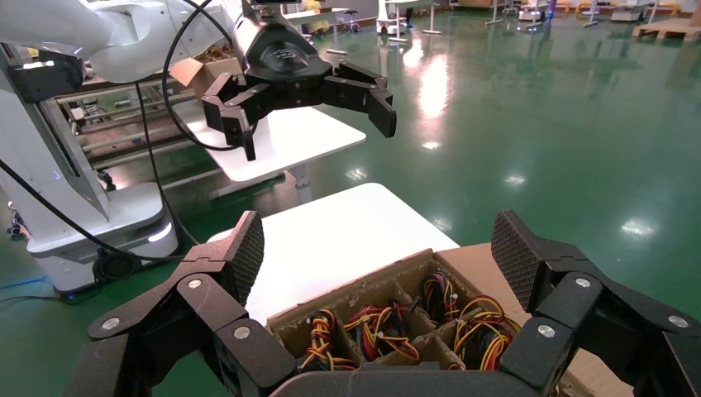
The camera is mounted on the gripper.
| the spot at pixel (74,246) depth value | 152.3 cm. |
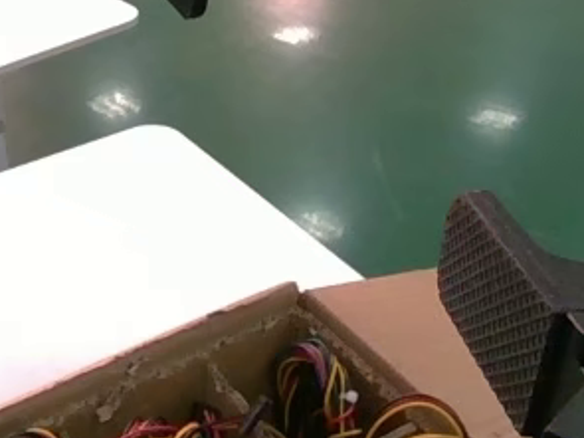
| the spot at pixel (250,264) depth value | 94.9 cm. |
